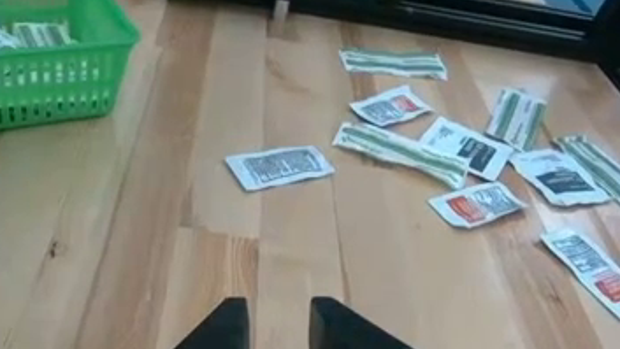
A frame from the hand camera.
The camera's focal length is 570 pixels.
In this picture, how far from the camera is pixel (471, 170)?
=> 40.3 cm
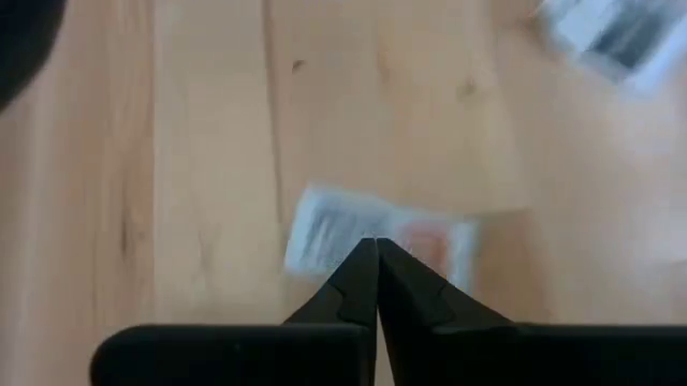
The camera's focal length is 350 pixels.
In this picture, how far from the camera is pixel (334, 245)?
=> 12.0 cm
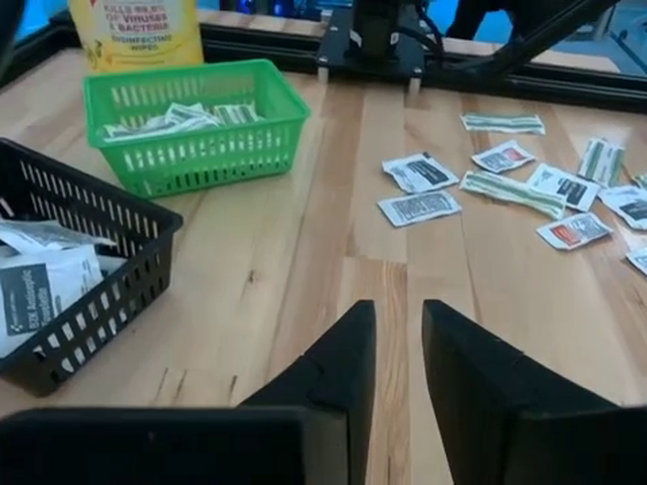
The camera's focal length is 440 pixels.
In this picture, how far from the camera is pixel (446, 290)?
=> 28.8 cm
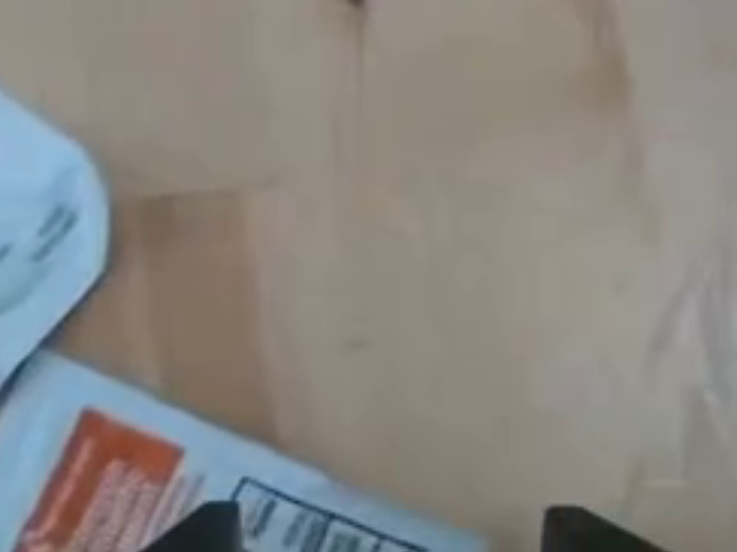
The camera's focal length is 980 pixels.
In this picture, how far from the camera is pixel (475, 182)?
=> 12.8 cm
